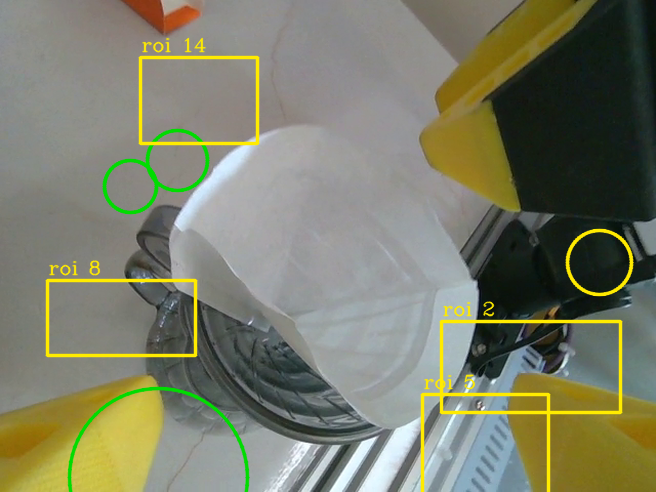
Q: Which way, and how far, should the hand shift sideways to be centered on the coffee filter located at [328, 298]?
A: Left: 0.2 cm
